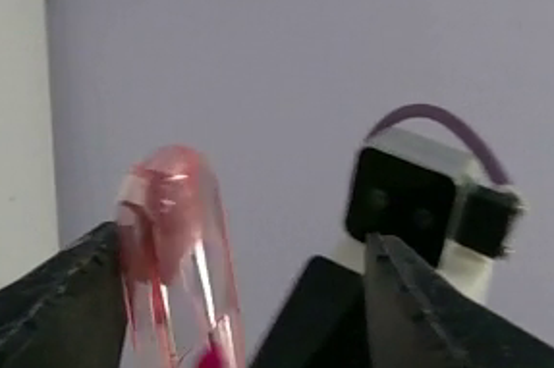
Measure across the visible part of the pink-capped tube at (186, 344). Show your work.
True size ≈ 2.0 cm
Edge pixels: (135, 353), (242, 336)
Size in pixels = √((242 − 135)² + (353 − 336)²) = 108 px
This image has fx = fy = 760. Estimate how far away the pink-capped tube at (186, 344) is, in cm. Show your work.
Depth = focal length × true size ÷ size in pixels = 760 × 2.0 ÷ 108 = 14.1 cm
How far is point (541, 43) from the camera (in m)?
0.937
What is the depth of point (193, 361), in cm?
14.3
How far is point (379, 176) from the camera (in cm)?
27.2
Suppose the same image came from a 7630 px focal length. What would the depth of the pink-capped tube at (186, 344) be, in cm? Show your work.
Depth = focal length × true size ÷ size in pixels = 7630 × 2.0 ÷ 108 = 141.3 cm
